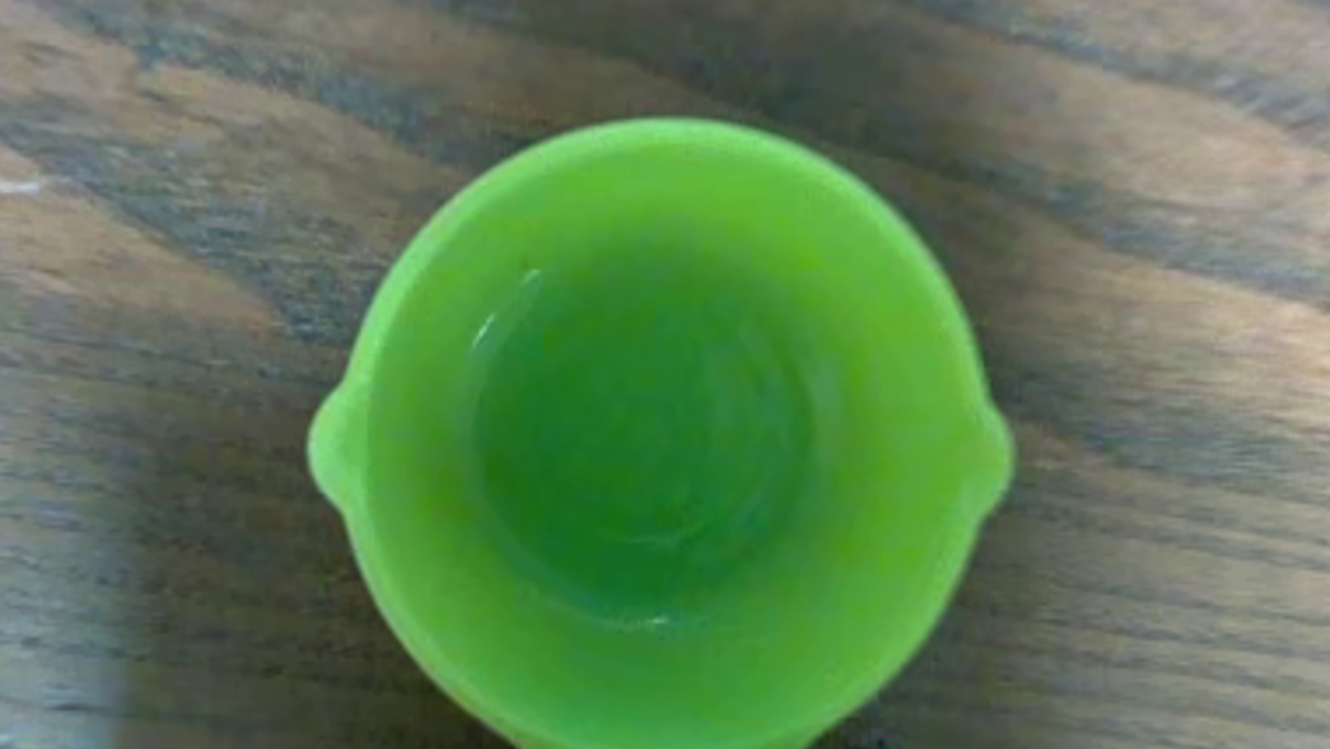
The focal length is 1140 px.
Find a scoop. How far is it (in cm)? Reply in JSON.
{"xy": [666, 439], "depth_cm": 9.4}
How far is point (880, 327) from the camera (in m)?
0.086
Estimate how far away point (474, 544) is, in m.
0.089
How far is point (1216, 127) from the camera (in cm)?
11.1
